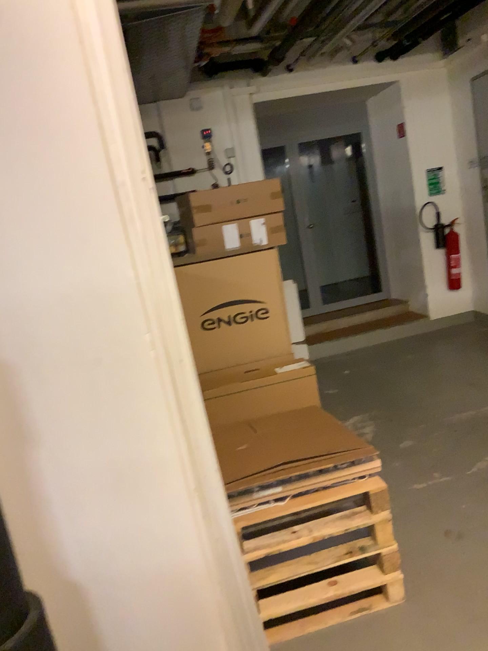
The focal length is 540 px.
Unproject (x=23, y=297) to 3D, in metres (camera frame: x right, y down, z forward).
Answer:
(-0.42, -0.04, 1.03)

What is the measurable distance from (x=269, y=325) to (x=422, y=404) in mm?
1578

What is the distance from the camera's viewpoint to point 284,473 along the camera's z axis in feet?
6.35

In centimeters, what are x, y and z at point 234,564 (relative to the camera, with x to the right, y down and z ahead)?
(-2, 62, 136)

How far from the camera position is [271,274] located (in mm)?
3055

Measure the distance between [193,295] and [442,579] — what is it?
1780 millimetres

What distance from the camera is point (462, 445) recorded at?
3.24m

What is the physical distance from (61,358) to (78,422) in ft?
0.44

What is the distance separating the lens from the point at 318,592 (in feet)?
6.80

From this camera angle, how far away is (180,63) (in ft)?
13.5

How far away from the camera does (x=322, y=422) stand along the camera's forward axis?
90.3 inches

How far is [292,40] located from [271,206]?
143cm

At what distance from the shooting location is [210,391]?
288 cm

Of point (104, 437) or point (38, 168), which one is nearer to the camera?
point (38, 168)

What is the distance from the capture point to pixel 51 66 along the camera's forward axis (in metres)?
0.91

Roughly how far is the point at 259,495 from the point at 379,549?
0.52m

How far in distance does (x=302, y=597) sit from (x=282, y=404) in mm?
917

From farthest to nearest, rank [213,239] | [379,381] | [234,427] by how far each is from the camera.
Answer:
[379,381] > [213,239] > [234,427]

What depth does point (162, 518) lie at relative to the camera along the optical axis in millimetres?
1096

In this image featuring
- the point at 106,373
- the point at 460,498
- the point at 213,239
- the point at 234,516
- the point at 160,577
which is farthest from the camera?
the point at 213,239

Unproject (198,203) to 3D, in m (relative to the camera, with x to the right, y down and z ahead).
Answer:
(-0.30, -0.78, 3.69)

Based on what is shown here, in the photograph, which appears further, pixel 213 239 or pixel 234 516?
pixel 213 239
